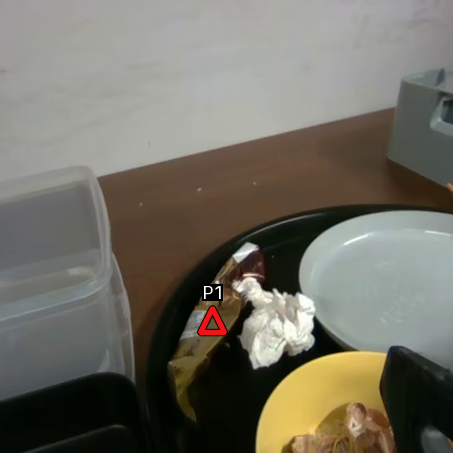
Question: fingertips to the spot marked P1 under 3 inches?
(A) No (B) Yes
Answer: (A)

